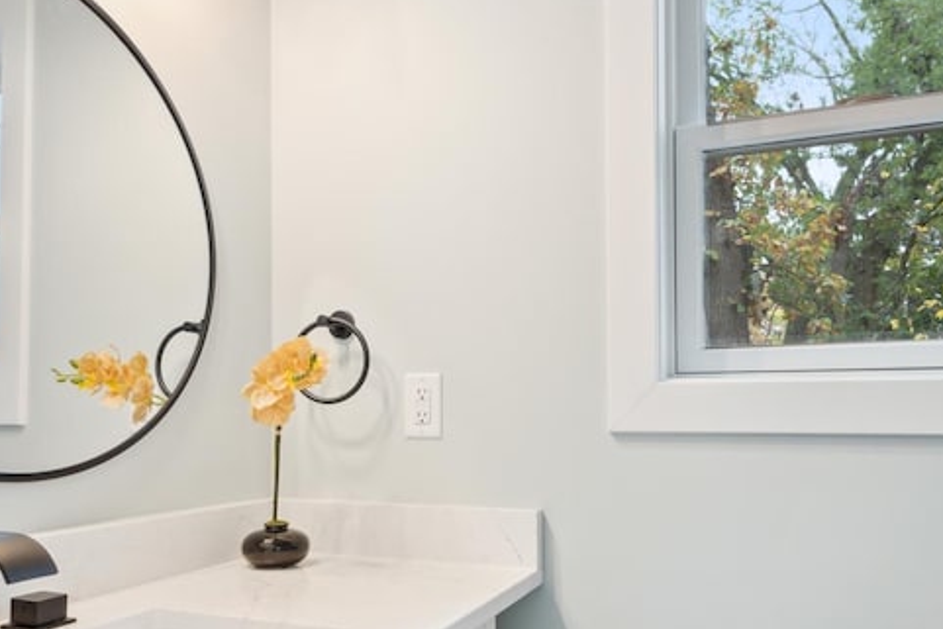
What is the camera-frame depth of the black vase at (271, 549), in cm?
143.6
